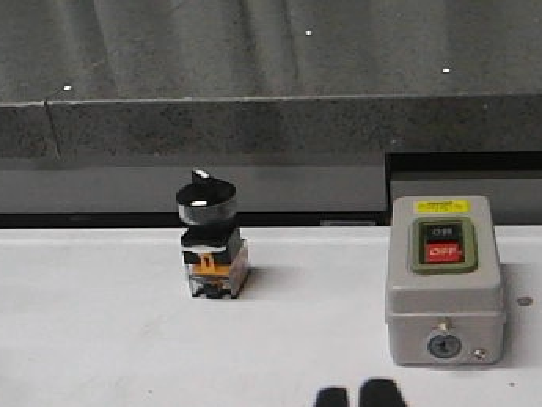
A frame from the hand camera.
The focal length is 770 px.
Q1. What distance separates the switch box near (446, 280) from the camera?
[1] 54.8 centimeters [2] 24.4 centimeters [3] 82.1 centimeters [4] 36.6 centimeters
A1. 4

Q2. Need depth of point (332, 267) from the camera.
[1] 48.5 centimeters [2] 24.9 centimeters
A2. 1

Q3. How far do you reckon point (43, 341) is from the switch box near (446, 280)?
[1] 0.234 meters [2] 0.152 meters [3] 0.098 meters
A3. 1

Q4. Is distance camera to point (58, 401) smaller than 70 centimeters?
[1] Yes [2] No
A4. 1

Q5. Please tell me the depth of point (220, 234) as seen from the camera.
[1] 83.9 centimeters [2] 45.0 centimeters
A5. 2

